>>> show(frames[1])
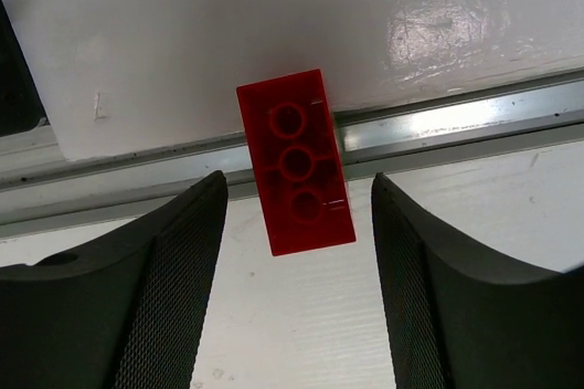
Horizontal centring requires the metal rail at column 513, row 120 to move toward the left.
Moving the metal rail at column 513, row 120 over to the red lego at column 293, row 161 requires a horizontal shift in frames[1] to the left.
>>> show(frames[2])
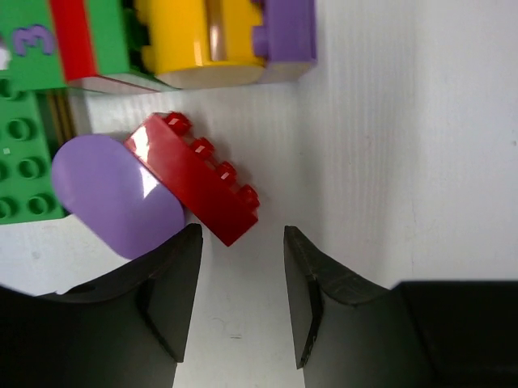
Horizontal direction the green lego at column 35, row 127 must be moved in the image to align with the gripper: right.
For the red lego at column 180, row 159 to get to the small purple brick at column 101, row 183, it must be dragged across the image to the left.
